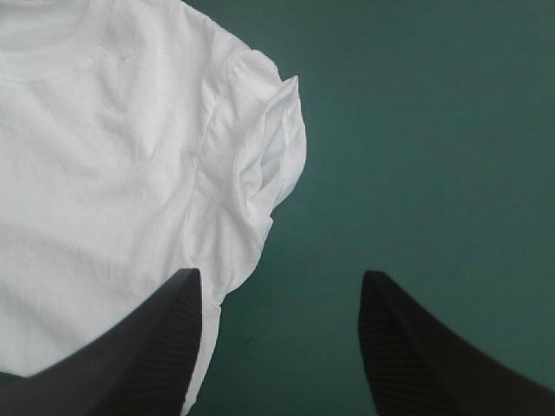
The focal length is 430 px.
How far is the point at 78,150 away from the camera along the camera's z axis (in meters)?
0.32

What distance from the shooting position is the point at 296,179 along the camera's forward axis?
331 millimetres

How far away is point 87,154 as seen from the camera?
319mm

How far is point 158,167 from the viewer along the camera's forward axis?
0.32 meters

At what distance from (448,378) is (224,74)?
0.29 meters

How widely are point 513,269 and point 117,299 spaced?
0.31m

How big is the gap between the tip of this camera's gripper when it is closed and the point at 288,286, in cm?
21.1

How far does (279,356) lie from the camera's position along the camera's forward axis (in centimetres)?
32.3

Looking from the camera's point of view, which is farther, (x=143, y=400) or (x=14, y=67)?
(x=14, y=67)

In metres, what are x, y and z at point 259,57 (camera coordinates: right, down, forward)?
(-0.013, -0.099, 0.326)

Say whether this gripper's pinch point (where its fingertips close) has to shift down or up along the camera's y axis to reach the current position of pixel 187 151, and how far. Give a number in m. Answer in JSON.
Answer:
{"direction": "up", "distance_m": 0.060}

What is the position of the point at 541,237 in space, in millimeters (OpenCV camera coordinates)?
(217, 40, 355)

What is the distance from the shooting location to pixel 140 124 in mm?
324

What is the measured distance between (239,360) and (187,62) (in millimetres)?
230

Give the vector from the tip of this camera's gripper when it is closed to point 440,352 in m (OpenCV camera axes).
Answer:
(0.029, -0.002, -0.043)

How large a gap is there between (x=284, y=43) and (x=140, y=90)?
0.12 m

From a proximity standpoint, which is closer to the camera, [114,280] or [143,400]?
[143,400]

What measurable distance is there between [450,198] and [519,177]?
0.207 feet

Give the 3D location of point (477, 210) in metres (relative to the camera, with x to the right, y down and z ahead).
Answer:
(0.164, 0.018, 0.352)

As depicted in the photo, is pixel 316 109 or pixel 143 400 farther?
pixel 316 109

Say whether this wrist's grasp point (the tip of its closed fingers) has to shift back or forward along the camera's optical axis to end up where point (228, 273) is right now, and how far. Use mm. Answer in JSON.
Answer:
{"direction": "forward", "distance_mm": 181}

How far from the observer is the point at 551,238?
0.35 meters

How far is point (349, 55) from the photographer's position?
0.35 metres

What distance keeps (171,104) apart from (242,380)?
214 millimetres

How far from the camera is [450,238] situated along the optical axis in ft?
1.14
